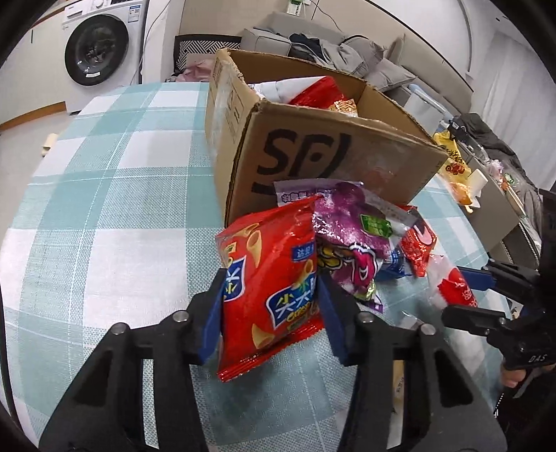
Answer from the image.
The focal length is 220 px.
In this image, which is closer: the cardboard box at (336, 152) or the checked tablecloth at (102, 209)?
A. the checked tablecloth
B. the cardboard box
B
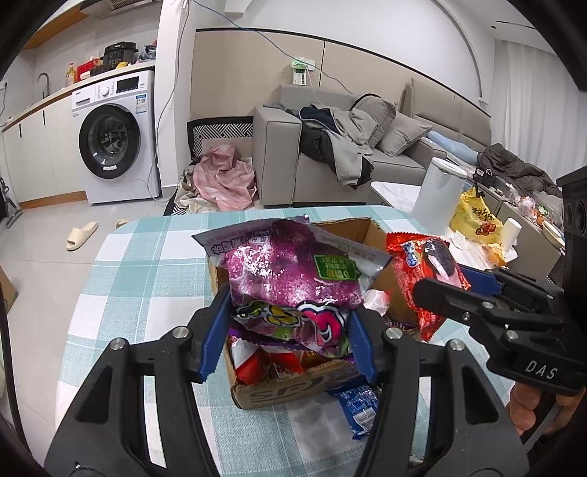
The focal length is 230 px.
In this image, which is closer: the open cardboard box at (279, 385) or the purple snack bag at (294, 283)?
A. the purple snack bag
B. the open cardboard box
A
